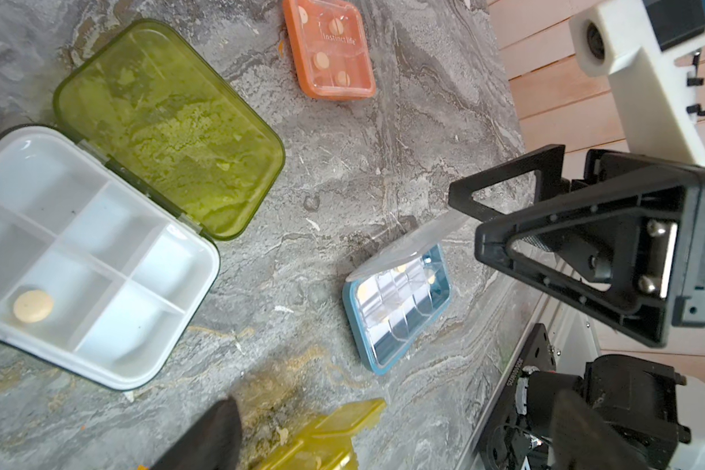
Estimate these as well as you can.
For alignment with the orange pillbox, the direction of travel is left.
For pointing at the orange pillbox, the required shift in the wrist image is up.
